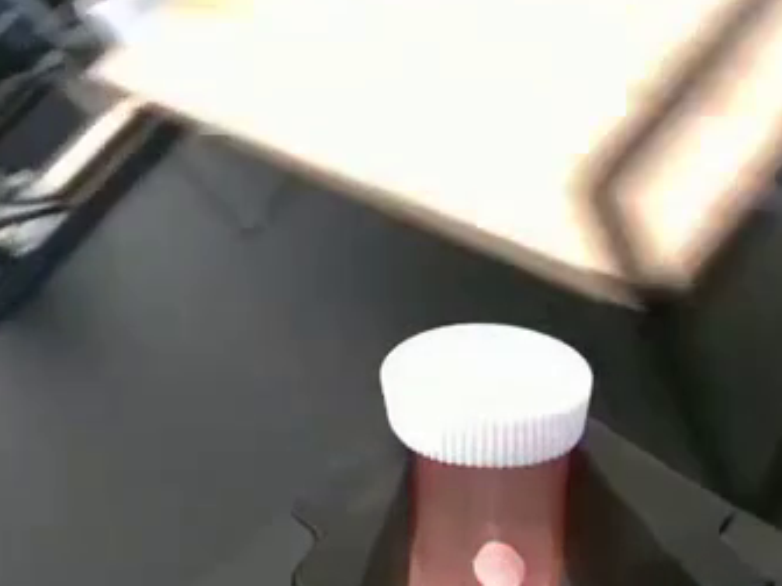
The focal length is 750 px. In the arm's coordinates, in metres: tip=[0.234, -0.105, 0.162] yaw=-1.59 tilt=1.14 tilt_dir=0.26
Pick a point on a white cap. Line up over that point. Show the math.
White cap: pixel (487, 396)
Spot straight below the gripper: (477, 442)
Gap right in the picture ≈ 0.009 m
Gap up in the picture ≈ -0.005 m (measured parallel to the ground, though from here the point appears above the landing spot)
Picture right, in the arm's axes = (cos(yaw), sin(yaw)) = (cos(-1.59), sin(-1.59)) = (-0.019, -1.000)
Picture up, in the arm's axes = (-sin(yaw), cos(yaw)) = (1.000, -0.019)
Move = gap right * picture right + gap up * picture up = 0.009 * (-0.019, -1.000) + (-0.005) * (1.000, -0.019) = (-0.005, -0.009) m
Target = tip + move = (0.234, -0.105) + (-0.005, -0.009) = (0.229, -0.114) m
Distance to move = sqrt((-0.005)^2 + (-0.009)^2) = 0.010 m
Lined up to begin with (within 0.02 m)? 0.010 < 0.02, so yes
